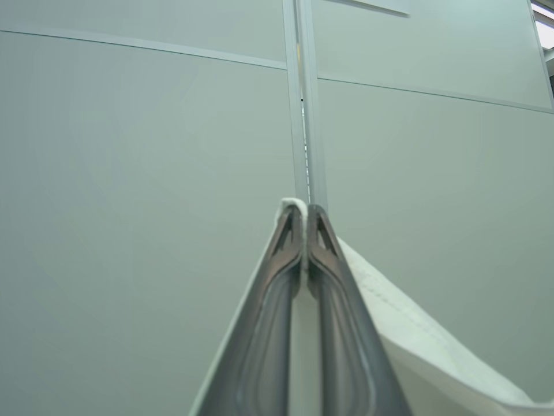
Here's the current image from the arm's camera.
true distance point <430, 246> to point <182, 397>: 512 mm
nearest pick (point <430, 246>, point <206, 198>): point <206, 198>
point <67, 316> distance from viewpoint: 397 mm
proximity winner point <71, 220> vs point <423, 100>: point <71, 220>
